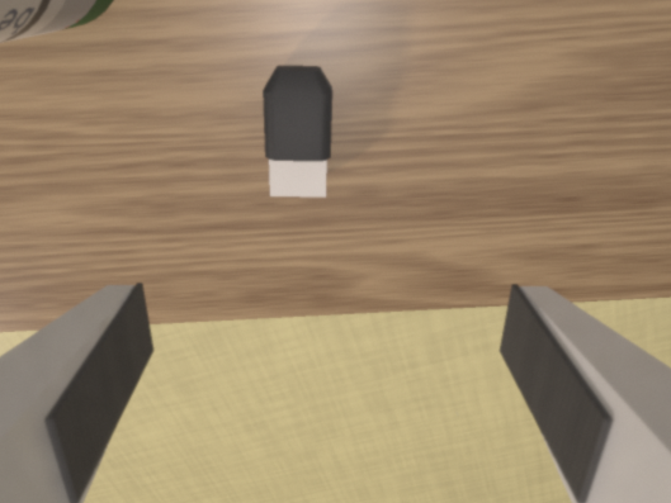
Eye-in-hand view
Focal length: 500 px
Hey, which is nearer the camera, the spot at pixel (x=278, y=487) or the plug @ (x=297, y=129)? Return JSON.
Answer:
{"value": "plug @ (x=297, y=129)"}
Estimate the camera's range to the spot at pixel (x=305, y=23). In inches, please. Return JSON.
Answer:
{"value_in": 6.1}
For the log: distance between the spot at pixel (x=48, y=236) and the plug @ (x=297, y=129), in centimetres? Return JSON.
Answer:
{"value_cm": 10.6}
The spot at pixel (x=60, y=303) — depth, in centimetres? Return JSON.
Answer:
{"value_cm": 20.1}
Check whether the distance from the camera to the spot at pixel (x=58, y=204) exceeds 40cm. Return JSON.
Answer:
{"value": false}
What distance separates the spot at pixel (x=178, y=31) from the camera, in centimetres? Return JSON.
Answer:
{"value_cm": 15.4}
